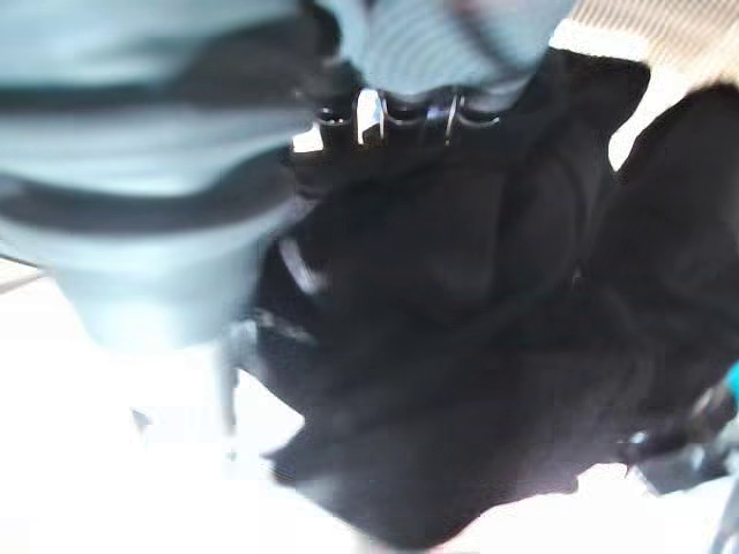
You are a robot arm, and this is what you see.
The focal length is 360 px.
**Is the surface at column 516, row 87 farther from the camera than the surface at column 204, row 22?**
yes

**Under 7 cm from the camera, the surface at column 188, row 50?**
yes

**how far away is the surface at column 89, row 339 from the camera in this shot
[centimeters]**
That's 6.7 cm.

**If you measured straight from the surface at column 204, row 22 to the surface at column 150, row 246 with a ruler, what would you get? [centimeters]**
roughly 2.9 cm

